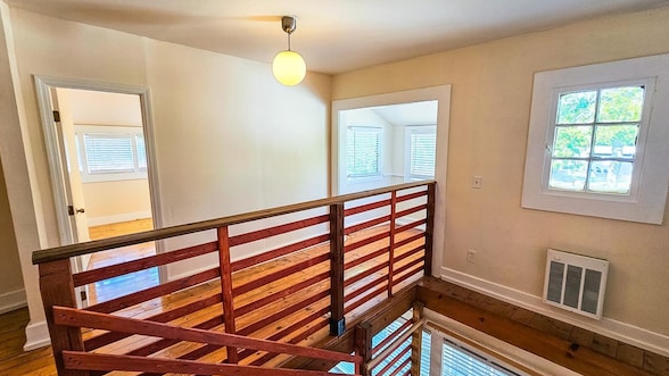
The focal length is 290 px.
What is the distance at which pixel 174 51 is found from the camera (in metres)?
2.70

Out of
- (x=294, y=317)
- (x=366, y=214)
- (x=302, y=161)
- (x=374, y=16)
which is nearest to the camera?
(x=374, y=16)

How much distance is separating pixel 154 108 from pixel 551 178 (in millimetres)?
3506

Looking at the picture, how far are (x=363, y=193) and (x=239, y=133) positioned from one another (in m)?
1.74

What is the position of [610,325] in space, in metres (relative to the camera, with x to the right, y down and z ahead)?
(2.12, 1.06, 2.17)

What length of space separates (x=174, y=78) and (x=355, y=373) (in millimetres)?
3091

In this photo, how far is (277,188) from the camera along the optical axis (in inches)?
143

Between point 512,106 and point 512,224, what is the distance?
1056 mm

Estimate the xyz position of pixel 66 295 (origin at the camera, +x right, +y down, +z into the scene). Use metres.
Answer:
(-1.01, 0.41, 1.10)

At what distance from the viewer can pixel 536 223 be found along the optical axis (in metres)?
2.46

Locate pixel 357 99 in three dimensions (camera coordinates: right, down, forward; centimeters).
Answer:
(30, -115, 372)

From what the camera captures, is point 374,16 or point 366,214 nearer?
point 374,16

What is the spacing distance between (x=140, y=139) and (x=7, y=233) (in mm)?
3750

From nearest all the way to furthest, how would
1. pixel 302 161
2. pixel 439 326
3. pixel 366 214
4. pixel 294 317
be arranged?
1. pixel 294 317
2. pixel 439 326
3. pixel 302 161
4. pixel 366 214

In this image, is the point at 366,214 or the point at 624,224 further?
the point at 366,214

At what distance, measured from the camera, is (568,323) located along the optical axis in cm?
233

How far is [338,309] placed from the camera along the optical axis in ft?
7.32

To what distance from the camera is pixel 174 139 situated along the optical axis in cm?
277

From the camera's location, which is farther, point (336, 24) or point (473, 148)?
point (473, 148)

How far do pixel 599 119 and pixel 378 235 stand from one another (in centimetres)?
187

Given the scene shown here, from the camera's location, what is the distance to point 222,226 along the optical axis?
1.53 m

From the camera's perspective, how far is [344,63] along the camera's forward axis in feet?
11.0

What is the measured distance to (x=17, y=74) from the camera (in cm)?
201
